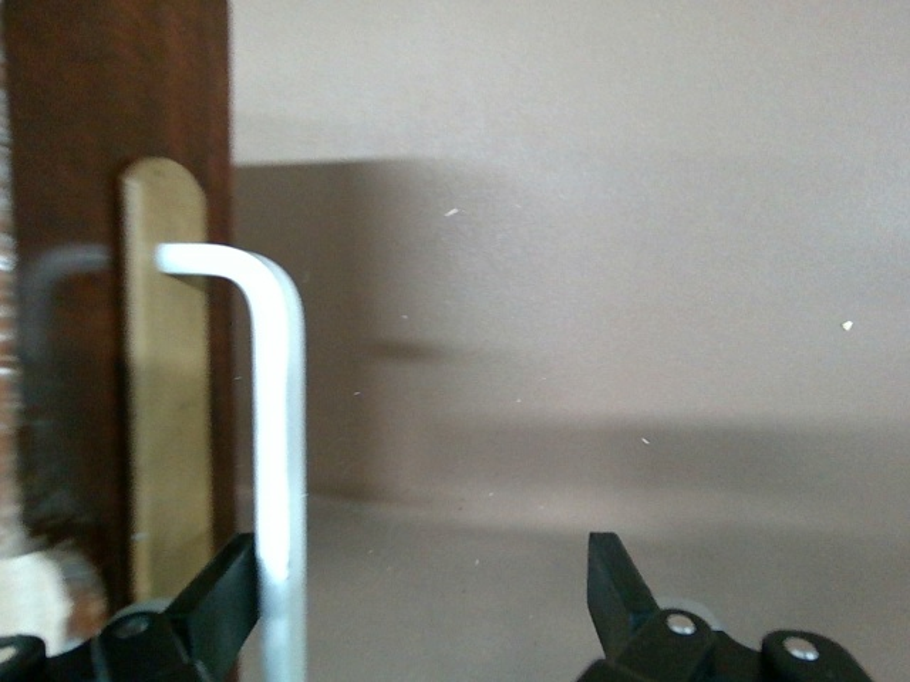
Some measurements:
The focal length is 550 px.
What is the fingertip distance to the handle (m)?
About 0.087 meters
